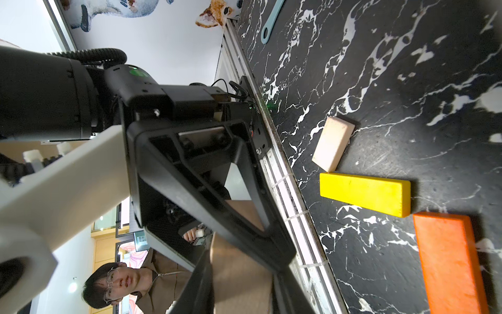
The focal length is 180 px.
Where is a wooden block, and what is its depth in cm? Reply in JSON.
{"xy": [384, 195], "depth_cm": 16.7}
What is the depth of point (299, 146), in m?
0.288
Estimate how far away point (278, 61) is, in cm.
32.1
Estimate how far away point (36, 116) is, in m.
0.102
